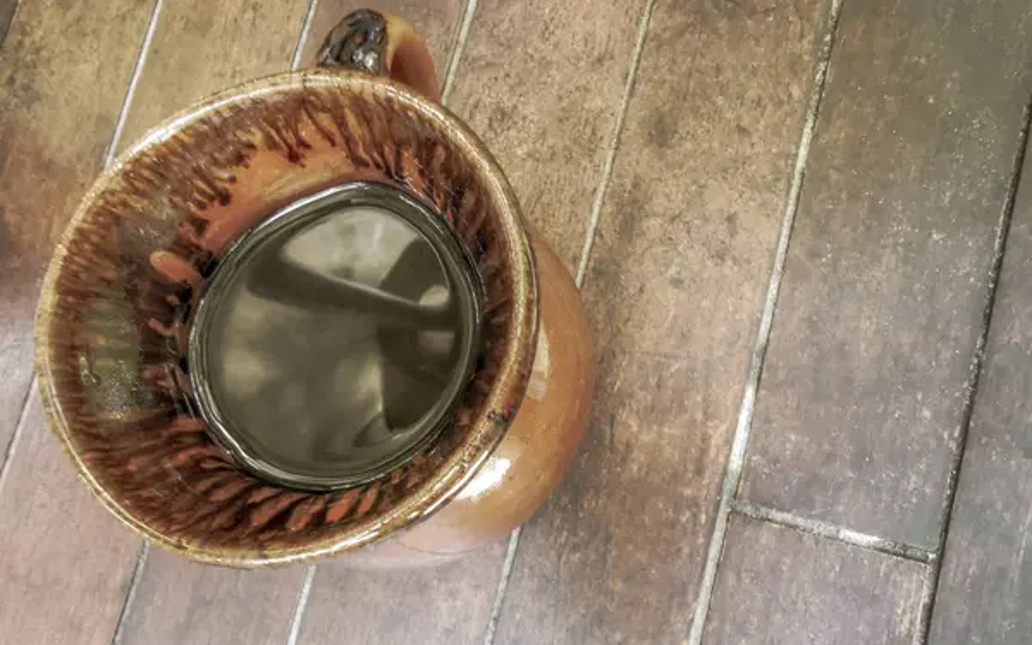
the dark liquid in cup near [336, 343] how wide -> Approx. 6.6 cm.
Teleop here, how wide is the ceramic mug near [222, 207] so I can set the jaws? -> Approx. 10.5 cm.
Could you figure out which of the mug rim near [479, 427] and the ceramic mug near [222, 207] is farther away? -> The ceramic mug.
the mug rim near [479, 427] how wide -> Approx. 9.0 cm.
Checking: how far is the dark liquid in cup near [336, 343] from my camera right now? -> Approx. 32.1 cm.
